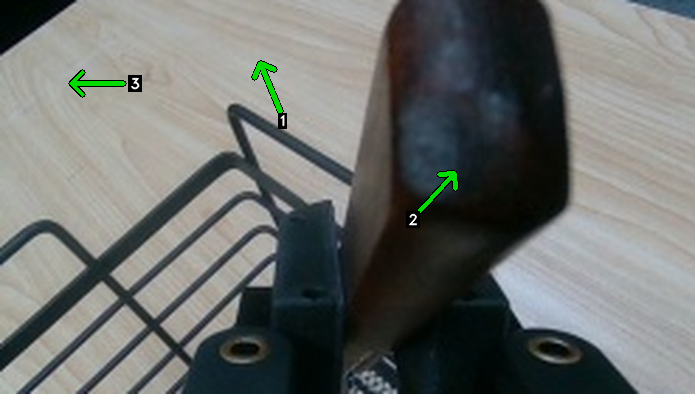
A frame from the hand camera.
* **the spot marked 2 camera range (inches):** 1.9
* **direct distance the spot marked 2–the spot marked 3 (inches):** 17.2
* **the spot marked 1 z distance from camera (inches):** 15.6
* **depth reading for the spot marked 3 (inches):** 16.7
